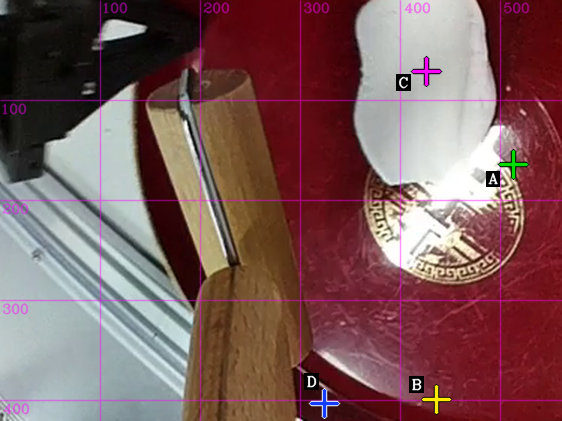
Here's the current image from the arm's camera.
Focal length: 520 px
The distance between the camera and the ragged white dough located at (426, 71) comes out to 17.8cm.
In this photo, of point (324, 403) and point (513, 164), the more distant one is point (324, 403).
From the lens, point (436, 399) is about 25.5cm away.
